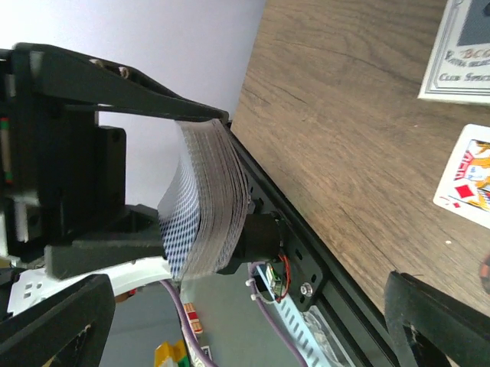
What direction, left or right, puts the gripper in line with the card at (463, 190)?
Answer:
Right
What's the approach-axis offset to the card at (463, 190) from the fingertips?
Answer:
11.7 centimeters
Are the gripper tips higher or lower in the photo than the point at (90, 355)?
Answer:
Higher
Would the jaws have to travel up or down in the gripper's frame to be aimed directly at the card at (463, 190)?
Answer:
Down
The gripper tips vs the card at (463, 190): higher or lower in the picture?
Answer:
Lower
